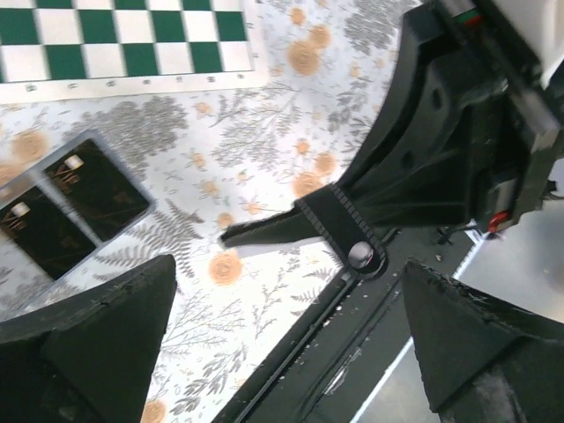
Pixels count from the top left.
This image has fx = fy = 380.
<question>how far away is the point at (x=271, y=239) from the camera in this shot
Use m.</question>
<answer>0.194</answer>
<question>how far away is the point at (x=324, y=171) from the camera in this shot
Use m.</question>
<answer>0.504</answer>
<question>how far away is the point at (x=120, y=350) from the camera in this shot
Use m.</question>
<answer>0.102</answer>
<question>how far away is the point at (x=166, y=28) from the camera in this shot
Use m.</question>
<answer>0.437</answer>
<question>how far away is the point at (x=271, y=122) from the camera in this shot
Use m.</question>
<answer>0.480</answer>
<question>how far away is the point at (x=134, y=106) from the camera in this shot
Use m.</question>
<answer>0.422</answer>
